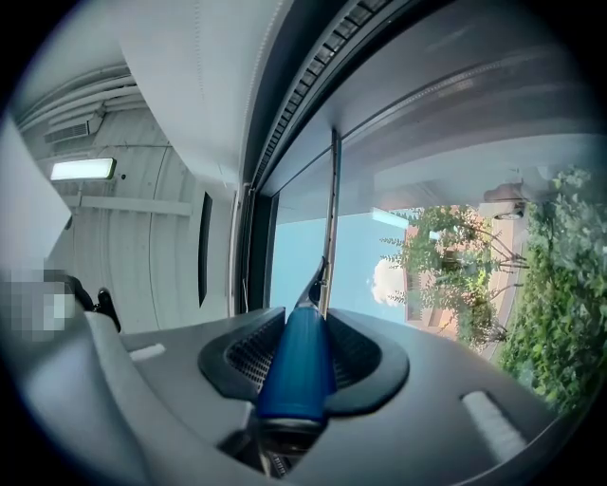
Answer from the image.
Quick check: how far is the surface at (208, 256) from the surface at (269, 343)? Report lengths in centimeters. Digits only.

120.2

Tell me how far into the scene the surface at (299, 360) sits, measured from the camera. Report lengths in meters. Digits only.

0.063

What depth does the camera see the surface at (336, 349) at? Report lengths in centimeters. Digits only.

7.7

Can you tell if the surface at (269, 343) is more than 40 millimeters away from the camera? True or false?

true

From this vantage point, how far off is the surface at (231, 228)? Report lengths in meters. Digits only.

0.646

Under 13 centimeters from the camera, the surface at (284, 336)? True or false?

true

